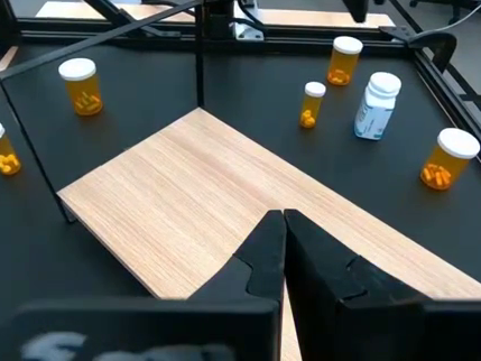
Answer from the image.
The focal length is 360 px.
[request] If only the right half of the picture were kept, would the white cap at 460,144 be cropped out?
A. no
B. yes
[reply] A
[request] If the image were flipped left-to-right, on which side of the small amber bottle at 315,90 would the white cap at 460,144 be, left or right?
A. left
B. right
[reply] A
[request] If the photo were read like a map with north at the top, which of the white cap at 460,144 or the newly placed bottle at 385,82 would be further north?
A. the white cap
B. the newly placed bottle
[reply] B
[request] Which is nearer to bumping into the bottom border of the picture: the newly placed bottle at 385,82 or the white cap at 460,144?
A. the newly placed bottle
B. the white cap
[reply] B
[request] With the picture turned half a revolution, where would the newly placed bottle at 385,82 lie relative to the gripper, left or right?
A. left
B. right
[reply] A
